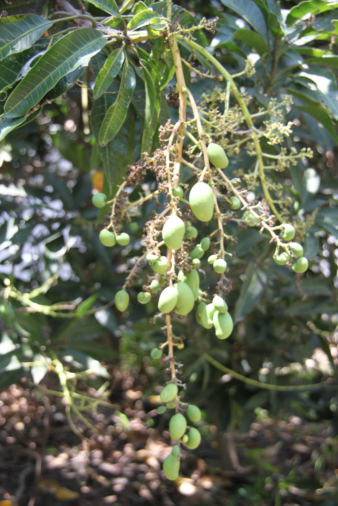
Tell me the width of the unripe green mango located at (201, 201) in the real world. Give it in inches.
Approx. 1.0 in
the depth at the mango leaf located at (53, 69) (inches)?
Approx. 28.9 in
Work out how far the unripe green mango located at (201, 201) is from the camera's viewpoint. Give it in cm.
Approx. 68.2 cm
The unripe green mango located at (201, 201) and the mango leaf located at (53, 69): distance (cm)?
Approx. 22.8 cm
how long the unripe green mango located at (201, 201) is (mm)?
Approx. 42 mm
